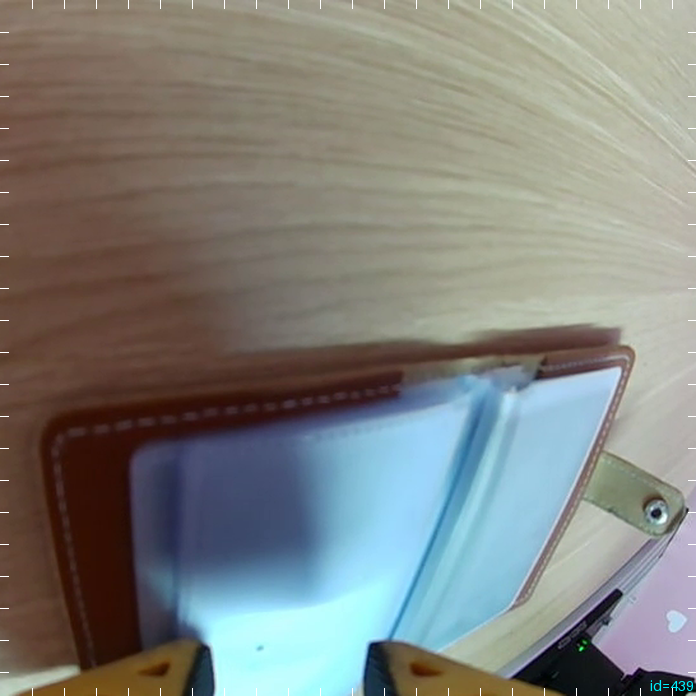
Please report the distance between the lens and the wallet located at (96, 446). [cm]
6.5 cm
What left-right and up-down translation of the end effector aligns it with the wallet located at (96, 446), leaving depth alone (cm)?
2.5 cm left, 4.9 cm up
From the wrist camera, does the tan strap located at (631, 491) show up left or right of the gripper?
Right
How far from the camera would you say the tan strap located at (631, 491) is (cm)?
15.4 cm
